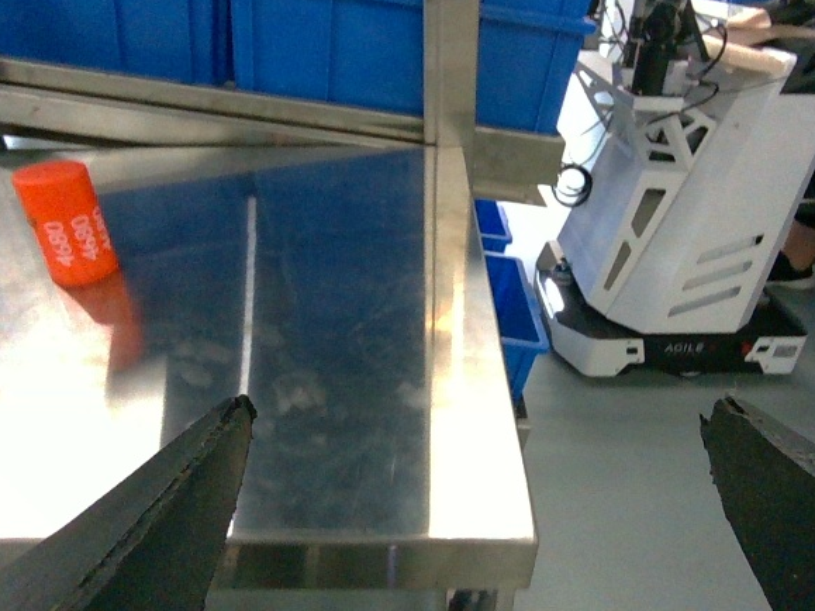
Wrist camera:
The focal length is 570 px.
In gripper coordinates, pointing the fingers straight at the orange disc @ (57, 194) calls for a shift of 0.270 meters left and 0.071 meters down.
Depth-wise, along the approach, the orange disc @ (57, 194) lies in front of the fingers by 0.290 meters.
